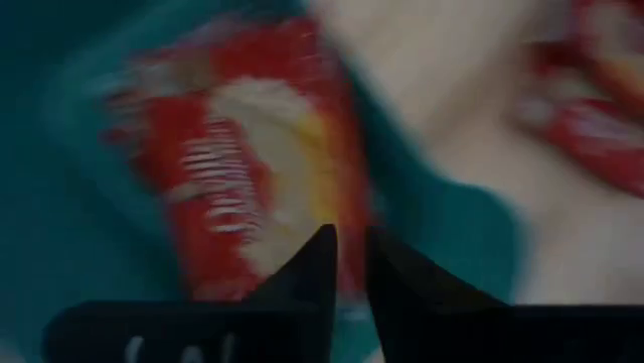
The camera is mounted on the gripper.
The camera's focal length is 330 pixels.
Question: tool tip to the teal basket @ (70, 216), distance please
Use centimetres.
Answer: The teal basket @ (70, 216) is 17.4 cm away.

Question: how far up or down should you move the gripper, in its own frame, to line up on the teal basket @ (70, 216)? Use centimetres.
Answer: Shift 2.6 cm down.

